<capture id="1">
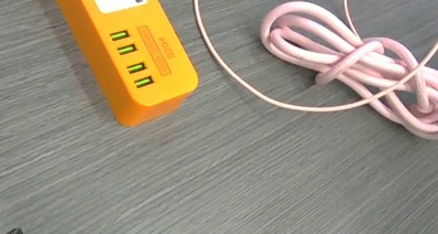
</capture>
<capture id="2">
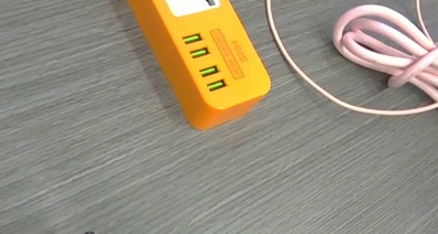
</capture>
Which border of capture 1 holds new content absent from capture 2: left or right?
Right
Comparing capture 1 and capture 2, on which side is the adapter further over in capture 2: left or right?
Right
